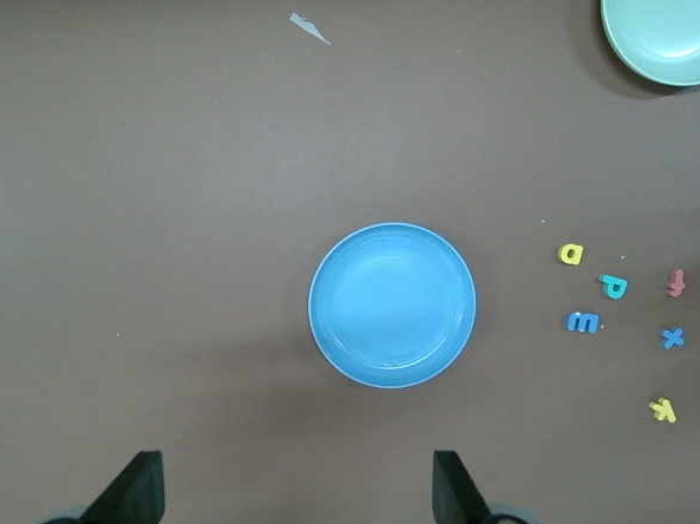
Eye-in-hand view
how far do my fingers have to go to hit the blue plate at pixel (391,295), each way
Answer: Right: 0.086 m, up: 0.019 m, forward: 0.392 m.
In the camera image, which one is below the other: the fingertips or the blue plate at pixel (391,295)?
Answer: The fingertips.
